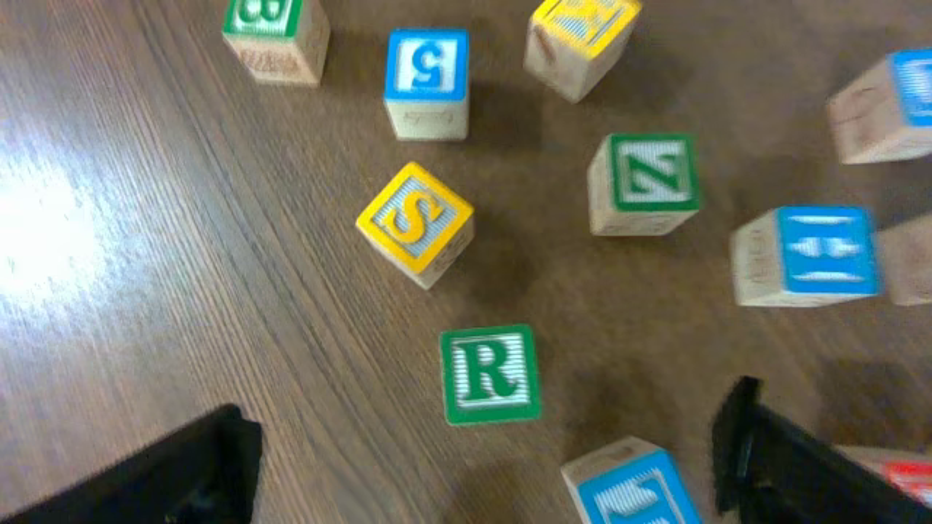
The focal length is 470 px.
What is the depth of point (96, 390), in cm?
18.5
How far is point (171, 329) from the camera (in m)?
0.190
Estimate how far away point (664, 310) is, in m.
0.184
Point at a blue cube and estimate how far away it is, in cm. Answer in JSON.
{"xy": [428, 51], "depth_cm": 17.9}
